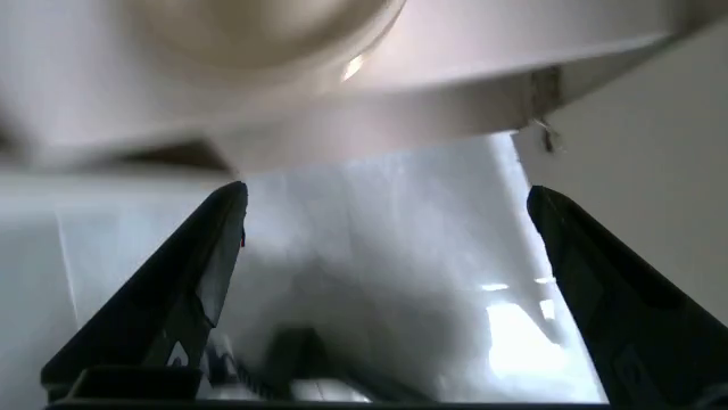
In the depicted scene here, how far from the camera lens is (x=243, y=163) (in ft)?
1.78

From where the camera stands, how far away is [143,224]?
69.4 centimetres

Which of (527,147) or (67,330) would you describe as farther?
(67,330)

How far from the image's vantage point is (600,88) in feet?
0.95

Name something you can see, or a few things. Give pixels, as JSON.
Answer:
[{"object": "bowl", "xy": [262, 34]}]

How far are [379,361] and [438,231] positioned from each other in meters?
0.25

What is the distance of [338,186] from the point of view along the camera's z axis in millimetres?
656

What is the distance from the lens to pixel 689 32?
0.664 feet

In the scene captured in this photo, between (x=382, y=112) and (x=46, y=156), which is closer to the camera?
(x=46, y=156)

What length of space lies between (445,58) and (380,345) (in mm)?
548

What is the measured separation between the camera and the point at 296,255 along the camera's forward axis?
0.67 meters

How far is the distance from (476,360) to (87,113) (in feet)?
2.12

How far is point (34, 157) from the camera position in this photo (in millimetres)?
251

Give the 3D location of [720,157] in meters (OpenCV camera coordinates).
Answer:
(0.187, -0.024, 0.193)

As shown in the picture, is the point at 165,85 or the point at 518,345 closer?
the point at 165,85

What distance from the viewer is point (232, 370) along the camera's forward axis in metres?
0.47

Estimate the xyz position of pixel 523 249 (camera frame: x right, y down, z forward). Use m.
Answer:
(0.274, 0.079, 0.630)

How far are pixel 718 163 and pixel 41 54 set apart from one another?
41.2cm
